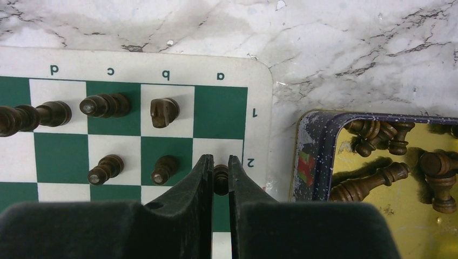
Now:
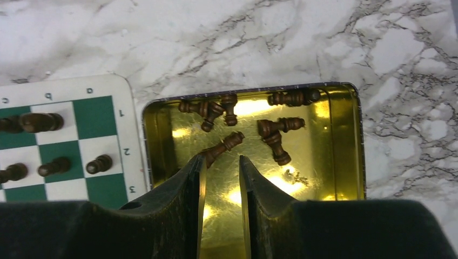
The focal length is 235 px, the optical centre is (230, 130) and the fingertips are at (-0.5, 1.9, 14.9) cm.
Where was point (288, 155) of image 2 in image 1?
[455, 203]
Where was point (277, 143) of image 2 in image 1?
[448, 186]
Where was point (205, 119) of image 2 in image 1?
[366, 140]
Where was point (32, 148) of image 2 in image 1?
[134, 138]
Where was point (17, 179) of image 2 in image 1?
[113, 176]
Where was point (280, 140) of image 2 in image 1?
[453, 183]
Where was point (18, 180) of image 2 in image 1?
[113, 177]
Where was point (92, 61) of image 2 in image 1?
[230, 37]
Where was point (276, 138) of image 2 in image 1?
[451, 181]
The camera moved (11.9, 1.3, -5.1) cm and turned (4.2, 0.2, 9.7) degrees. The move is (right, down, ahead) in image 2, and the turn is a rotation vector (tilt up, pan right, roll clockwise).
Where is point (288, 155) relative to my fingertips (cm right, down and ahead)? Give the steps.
Match in image 1: (455, 203)
Lens distortion: small
Corrected for the turn = (455, 203) rotated by (-4.2, -0.2, -9.7) degrees = (469, 182)
Shift in x = 469 - 288 = 181 px
Pixels from centre = 469 - 230 = 239 px
Depth = (focal length * move right - pixels from centre * move ahead) / shift = (235 * 11.9 - 239 * (-5.1)) / 181 = (2796.5 - (-1218.9)) / 181 = 4015.4 / 181 = 22.2 cm
Right of the camera = (x - centre x) * depth / focal length = (288 - 230) * 22.2 / 235 = 5.5 cm
Down from the camera = (y - centre y) * depth / focal length = (155 - 130) * 22.2 / 235 = 2.4 cm
From the fingertips = (right, down, depth) - fingertips = (5.5, 2.4, 22.2) - (-0.5, 1.9, 14.9) = (6.0, 0.5, 7.3) cm
Between the fingers? no
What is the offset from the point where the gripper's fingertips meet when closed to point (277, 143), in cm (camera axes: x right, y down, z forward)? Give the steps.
Match in image 1: (448, 186)
Lens distortion: small
Corrected for the turn = (448, 186) rotated by (-4.2, -0.2, -9.7) degrees = (457, 166)
Shift in x = 457 - 277 = 180 px
Pixels from centre = 457 - 230 = 227 px
Depth = (focal length * move right - pixels from centre * move ahead) / shift = (235 * 11.9 - 227 * (-5.1)) / 180 = (2796.5 - (-1157.7)) / 180 = 3954.2 / 180 = 22.0 cm
Right of the camera = (x - centre x) * depth / focal length = (277 - 230) * 22.0 / 235 = 4.4 cm
Down from the camera = (y - centre y) * depth / focal length = (143 - 130) * 22.0 / 235 = 1.2 cm
From the fingertips = (right, down, depth) - fingertips = (4.4, 1.2, 22.0) - (-0.5, 1.9, 14.9) = (4.9, -0.7, 7.1) cm
Between the fingers? no
